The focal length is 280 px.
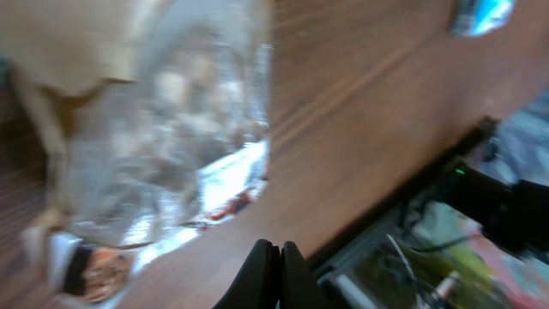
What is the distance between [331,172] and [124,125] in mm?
200

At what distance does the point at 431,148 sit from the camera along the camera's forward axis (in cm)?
37.9

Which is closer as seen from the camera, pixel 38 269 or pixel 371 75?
pixel 38 269

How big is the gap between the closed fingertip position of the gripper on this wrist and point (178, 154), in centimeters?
6.6

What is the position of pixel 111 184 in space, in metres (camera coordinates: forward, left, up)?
(0.115, 0.068, -0.012)

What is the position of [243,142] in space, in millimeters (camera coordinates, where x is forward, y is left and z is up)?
(154, 18, 7)

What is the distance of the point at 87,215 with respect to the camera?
0.376 ft

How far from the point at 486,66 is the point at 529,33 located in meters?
0.10

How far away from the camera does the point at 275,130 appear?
0.20 m

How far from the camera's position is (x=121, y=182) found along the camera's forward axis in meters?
0.12

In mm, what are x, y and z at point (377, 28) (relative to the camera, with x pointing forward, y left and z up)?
(215, -79, 98)

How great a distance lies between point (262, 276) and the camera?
0.222ft

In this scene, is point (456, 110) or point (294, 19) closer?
point (294, 19)

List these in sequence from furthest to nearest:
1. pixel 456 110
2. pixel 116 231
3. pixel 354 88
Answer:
pixel 456 110
pixel 354 88
pixel 116 231

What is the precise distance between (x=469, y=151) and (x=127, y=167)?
0.48 meters

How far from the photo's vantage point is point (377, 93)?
25.3 cm

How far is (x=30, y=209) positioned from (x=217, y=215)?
0.305 ft

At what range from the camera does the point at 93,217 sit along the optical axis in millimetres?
116

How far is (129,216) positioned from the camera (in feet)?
0.41

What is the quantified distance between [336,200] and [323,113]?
0.12 meters

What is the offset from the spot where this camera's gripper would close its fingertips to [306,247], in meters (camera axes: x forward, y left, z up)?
(0.216, -0.035, -0.070)

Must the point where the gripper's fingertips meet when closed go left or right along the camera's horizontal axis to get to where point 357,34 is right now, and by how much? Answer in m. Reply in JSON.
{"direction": "right", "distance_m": 0.061}

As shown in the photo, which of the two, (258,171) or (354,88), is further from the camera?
(354,88)

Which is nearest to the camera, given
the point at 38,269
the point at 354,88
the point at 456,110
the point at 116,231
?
the point at 116,231

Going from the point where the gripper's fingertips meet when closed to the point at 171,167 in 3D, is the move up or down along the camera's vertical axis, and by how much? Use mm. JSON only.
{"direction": "up", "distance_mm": 28}

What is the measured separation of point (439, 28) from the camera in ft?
0.86

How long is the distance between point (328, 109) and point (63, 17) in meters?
0.18
